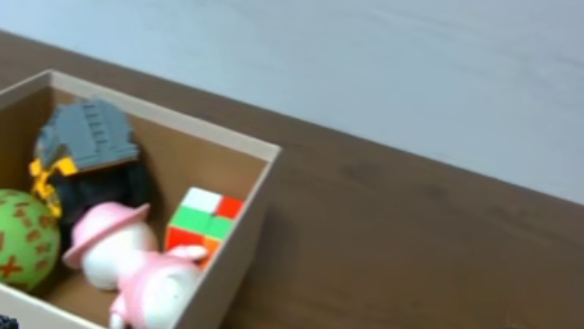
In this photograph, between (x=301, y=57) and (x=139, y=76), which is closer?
(x=301, y=57)

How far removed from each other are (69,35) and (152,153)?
1.158ft

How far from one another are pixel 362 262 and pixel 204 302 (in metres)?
0.208

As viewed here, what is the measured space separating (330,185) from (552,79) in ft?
0.831

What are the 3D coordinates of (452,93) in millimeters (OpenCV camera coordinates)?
(173, -76, 555)

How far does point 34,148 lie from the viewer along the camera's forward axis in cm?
34.5

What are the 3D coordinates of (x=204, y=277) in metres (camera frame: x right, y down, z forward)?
(-0.039, 0.050, 0.214)

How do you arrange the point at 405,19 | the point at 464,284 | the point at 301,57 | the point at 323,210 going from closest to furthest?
the point at 464,284, the point at 323,210, the point at 405,19, the point at 301,57

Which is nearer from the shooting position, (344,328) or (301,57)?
(344,328)

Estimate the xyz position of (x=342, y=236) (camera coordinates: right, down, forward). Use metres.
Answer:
(0.044, 0.064, 0.438)

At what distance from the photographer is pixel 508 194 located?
58.2cm

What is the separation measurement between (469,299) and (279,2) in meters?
0.354

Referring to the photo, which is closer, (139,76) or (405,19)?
(405,19)

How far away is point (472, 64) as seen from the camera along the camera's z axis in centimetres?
53.7

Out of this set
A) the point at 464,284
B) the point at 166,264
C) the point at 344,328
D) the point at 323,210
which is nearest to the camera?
the point at 166,264

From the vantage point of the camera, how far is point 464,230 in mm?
494

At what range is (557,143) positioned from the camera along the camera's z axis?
56.3cm

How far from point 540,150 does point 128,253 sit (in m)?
0.471

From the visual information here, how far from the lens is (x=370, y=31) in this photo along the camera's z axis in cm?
54.0

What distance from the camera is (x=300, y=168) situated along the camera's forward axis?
0.517 metres

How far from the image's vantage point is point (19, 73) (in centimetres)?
54.2

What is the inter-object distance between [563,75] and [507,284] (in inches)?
9.08

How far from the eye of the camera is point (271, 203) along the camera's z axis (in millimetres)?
454
